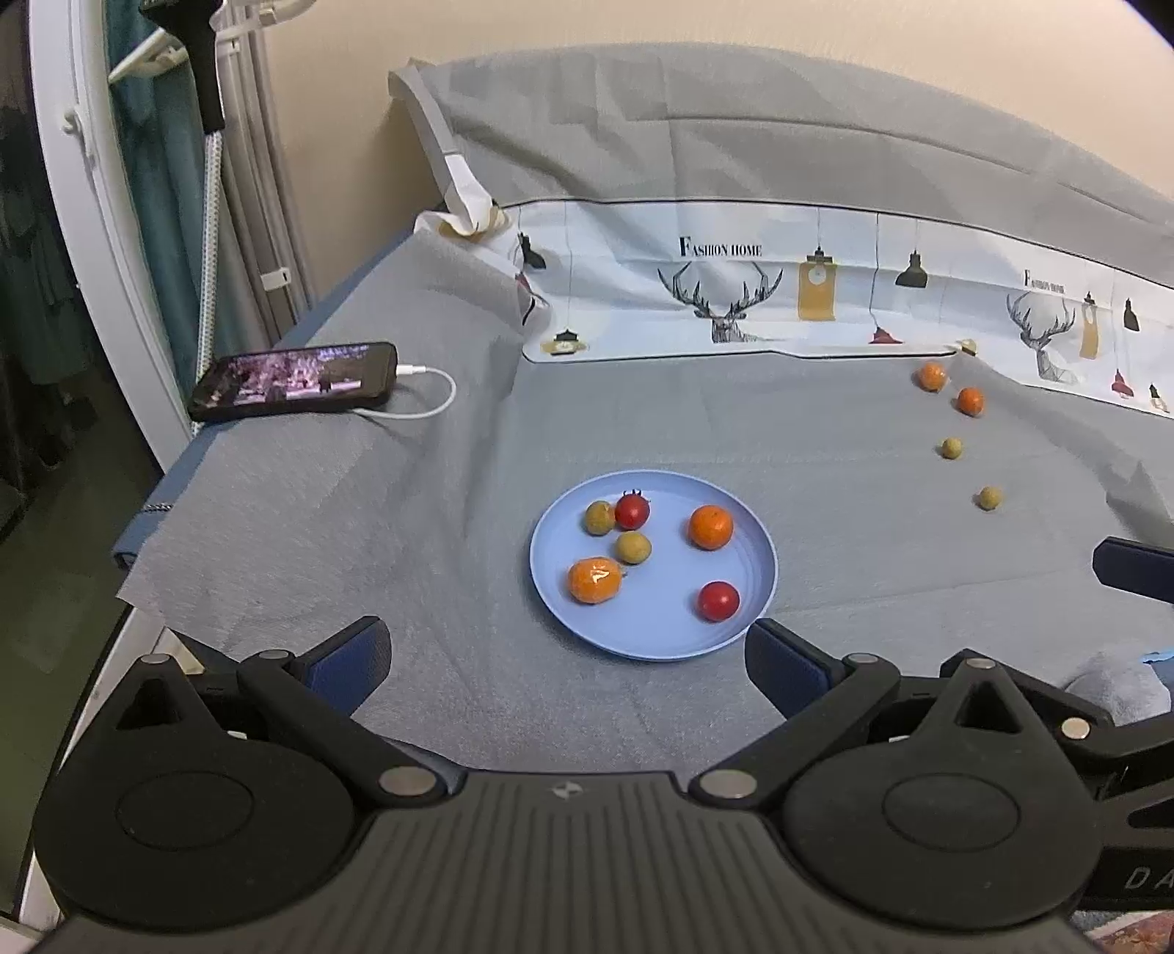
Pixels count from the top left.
1. Comparing the orange fruit @ (711, 525) with the blue plate @ (650, 621), which is smaller in real life?
orange fruit
2. As the camera sees it, how much left or right, up or down, and forward or back does the small yellow-green fruit @ (633, 548) need to travel to get to the blue plate @ (650, 621)? (in cm) Positive means right and down and forward.
[1.0, 5.3, -3.7]
3. The orange fruit @ (711, 525): which way does the phone have to move to get there, right or left?
right
4. To drag the phone across to the small yellow-green fruit @ (633, 548), does it go up or down in the image?
down
